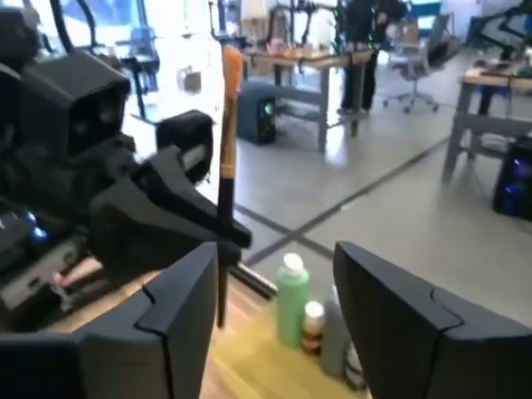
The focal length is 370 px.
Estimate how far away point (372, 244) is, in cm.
221.6
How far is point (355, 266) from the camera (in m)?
0.088
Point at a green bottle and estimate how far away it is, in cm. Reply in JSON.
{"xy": [292, 277], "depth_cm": 54.8}
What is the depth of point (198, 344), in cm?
8.4
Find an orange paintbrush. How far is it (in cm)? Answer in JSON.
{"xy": [227, 145], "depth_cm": 16.8}
